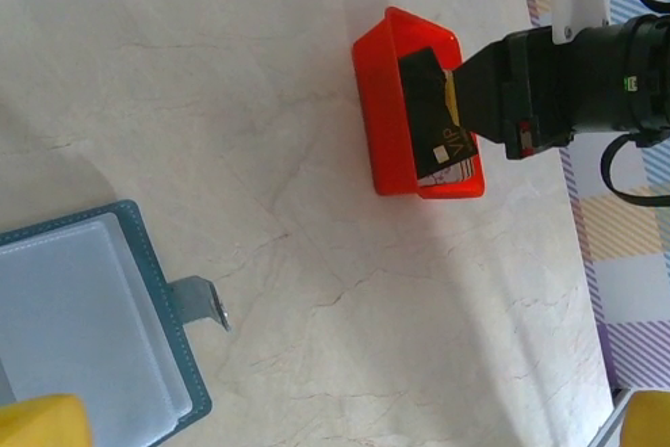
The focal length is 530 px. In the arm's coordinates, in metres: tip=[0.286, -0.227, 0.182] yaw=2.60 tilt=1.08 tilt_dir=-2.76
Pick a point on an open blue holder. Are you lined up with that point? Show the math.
Open blue holder: pixel (60, 314)
Going straight down, the gripper lands at: (22, 411)
Error right in the image ≈ 0.004 m
Error up in the image ≈ 0.035 m
Image right, in the arm's axes = (cos(yaw), sin(yaw)) = (cos(2.60), sin(2.60)) = (-0.857, 0.516)
Image up, in the arm's axes = (-sin(yaw), cos(yaw)) = (-0.516, -0.857)
Move = error right × image right + error up × image up = 0.004 × (-0.857, 0.516) + 0.035 × (-0.516, -0.857) = (-0.021, -0.028) m
New position = tip + move = (0.286, -0.227) + (-0.021, -0.028) = (0.265, -0.255) m
Length of the move = √((-0.021)² + (-0.028)²) = 0.035 m
Lined up (within 0.02 m)? 0.035 ≥ 0.02, so no
